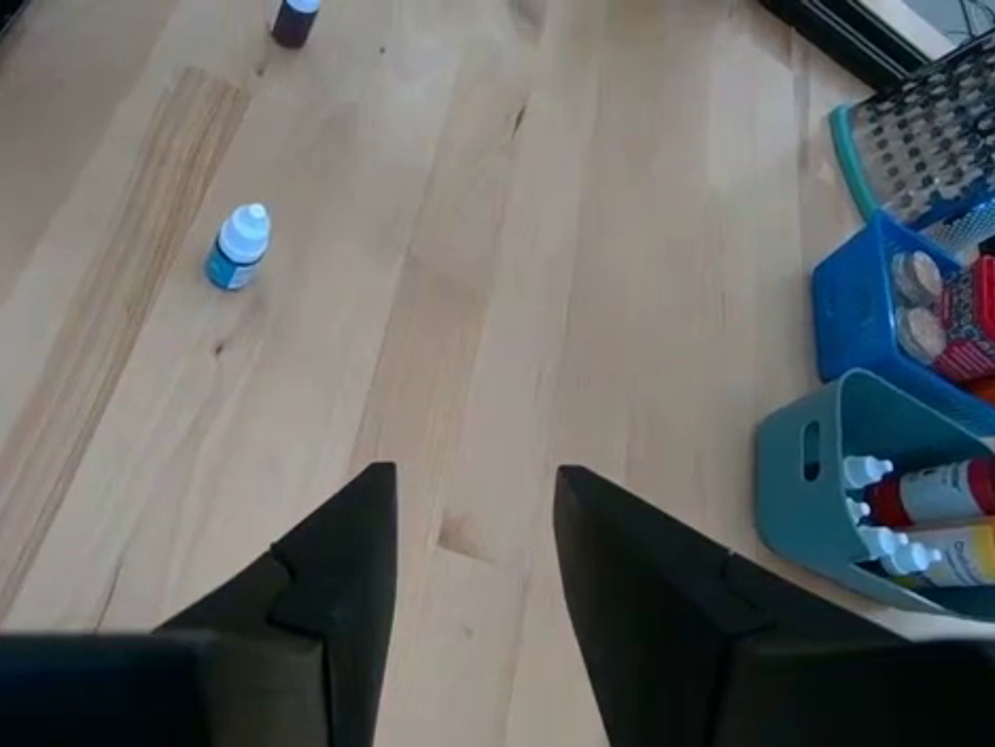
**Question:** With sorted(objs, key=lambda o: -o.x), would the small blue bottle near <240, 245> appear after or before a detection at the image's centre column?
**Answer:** after

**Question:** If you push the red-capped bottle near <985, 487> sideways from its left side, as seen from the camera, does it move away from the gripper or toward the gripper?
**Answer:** away from the gripper

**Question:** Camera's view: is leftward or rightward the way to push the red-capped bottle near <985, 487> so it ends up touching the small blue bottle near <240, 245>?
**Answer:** leftward

